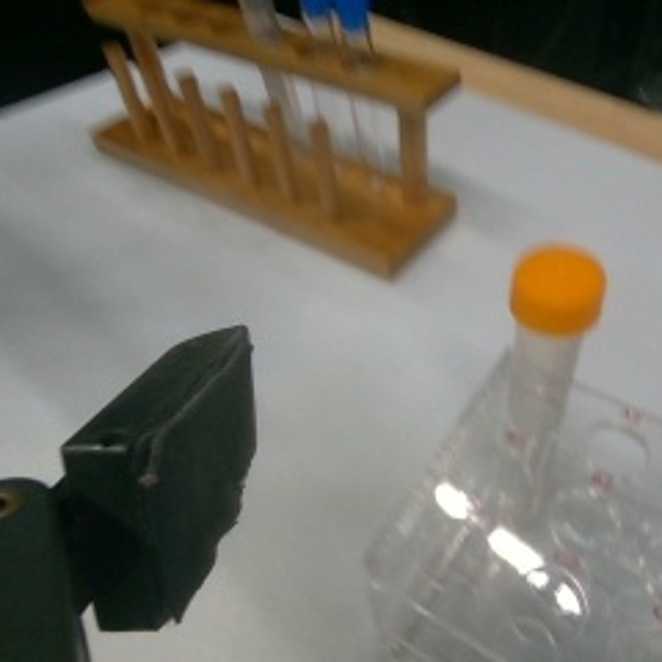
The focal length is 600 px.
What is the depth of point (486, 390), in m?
0.174
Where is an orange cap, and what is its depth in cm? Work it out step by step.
Position in the image: (561, 282)
Edge pixels: (511, 291), (602, 291)
Apparent size = 602 - 511 = 91 px
True size: about 2.0 cm
Depth = focal length * true size / apparent size = 600 * 2.0 / 91 = 13.2 cm
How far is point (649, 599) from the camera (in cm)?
13.7
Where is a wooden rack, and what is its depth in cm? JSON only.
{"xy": [365, 213], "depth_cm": 32.5}
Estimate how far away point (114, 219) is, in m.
0.350
